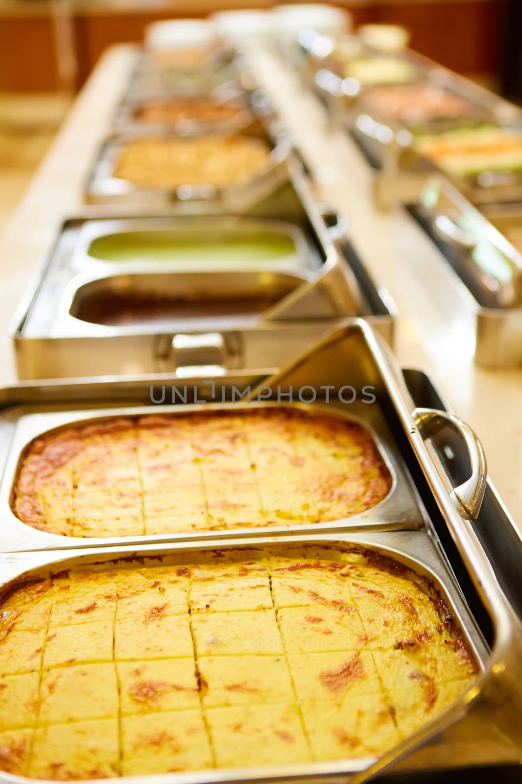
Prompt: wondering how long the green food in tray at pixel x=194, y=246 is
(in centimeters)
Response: 27 centimeters.

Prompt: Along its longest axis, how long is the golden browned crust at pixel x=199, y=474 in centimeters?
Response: 34 centimeters.

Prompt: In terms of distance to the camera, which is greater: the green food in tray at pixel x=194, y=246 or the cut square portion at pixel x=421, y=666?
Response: The green food in tray.

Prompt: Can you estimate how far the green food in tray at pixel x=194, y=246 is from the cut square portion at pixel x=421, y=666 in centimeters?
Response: 78 centimeters.

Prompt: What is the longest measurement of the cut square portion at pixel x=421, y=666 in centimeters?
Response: 7 centimeters.

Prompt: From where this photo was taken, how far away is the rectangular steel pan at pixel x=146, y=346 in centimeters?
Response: 124 centimeters.

